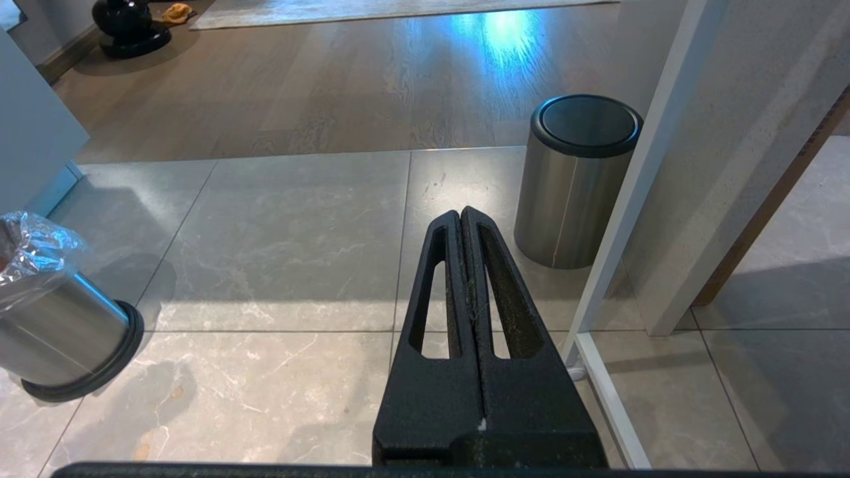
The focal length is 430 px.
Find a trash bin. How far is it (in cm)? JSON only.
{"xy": [586, 127], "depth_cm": 77.3}
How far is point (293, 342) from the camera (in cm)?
86.2
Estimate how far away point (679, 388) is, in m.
0.760
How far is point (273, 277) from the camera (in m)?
0.974
